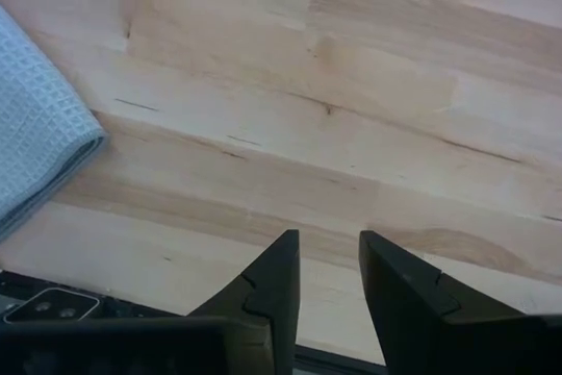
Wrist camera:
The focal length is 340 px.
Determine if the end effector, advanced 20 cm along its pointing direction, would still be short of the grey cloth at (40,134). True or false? False
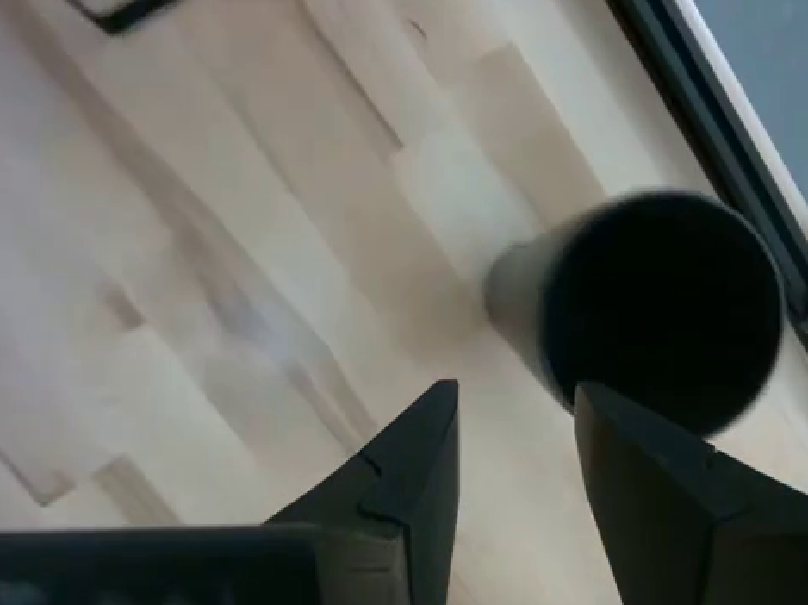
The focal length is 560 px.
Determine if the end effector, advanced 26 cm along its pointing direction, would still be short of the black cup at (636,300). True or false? False
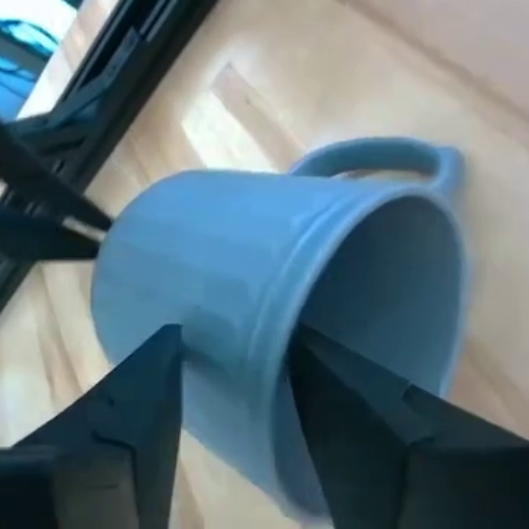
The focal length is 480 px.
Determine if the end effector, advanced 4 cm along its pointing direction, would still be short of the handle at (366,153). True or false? True
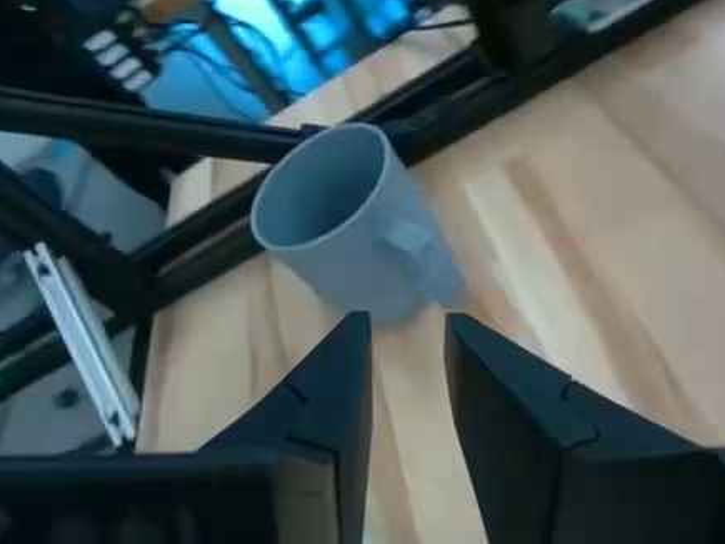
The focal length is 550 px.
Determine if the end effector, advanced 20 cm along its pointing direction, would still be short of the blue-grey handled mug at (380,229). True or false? False
